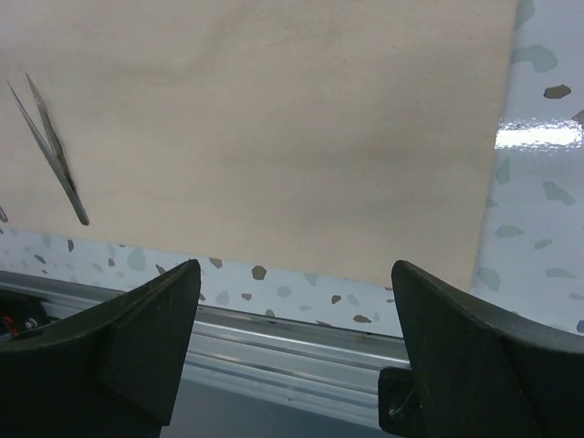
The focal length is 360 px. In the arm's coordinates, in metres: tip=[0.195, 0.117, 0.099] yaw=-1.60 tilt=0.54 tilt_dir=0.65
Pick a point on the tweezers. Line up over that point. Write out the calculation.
Tweezers: pixel (51, 150)
Going straight down, the gripper lands at: (348, 193)
Error right in the picture ≈ -0.254 m
Error up in the picture ≈ 0.006 m
Picture right, in the arm's axes = (cos(yaw), sin(yaw)) = (cos(-1.60), sin(-1.60)) = (-0.029, -1.000)
Picture up, in the arm's axes = (-sin(yaw), cos(yaw)) = (1.000, -0.029)
Move = error right × picture right + error up × picture up = -0.254 × (-0.029, -1.000) + 0.006 × (1.000, -0.029) = (0.013, 0.254) m
New position = tip + move = (0.195, 0.117) + (0.013, 0.254) = (0.208, 0.371) m
Length of the move = √(0.013² + 0.254²) = 0.254 m
Lined up before the move (within 0.02 m)? 0.254 ≥ 0.02, so no
